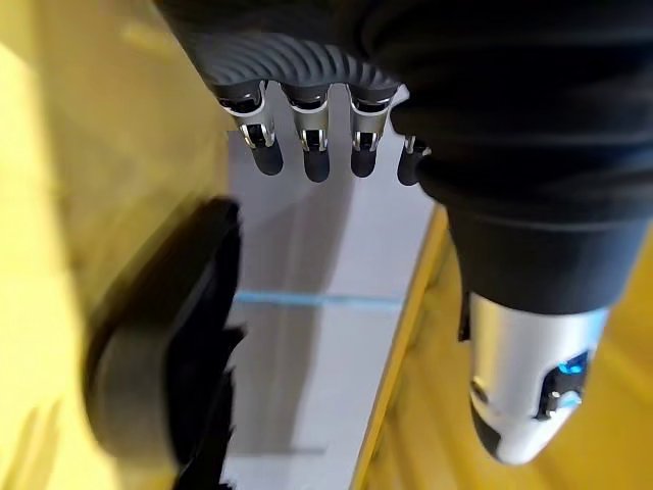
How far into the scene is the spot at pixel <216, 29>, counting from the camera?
7.4 centimeters.
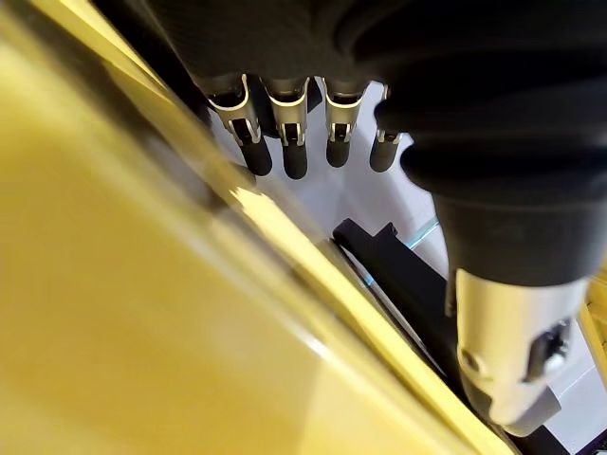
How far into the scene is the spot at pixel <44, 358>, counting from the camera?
14.0 centimeters.
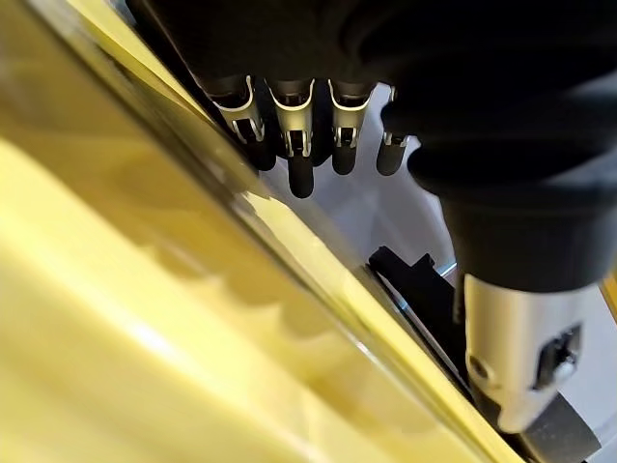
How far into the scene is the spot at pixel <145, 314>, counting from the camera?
5.3 centimeters.
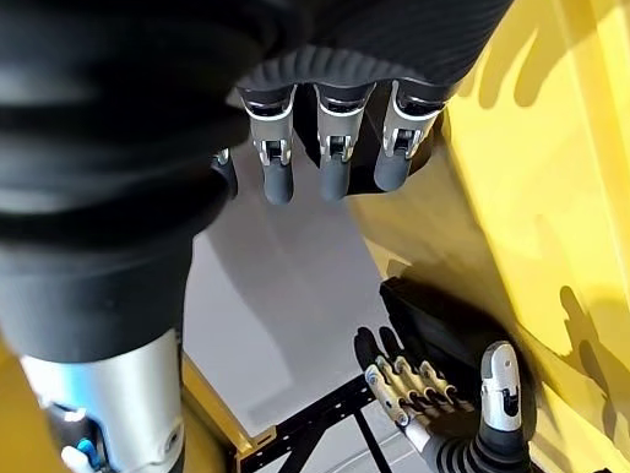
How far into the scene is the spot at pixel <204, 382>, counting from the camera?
60.9 centimeters.
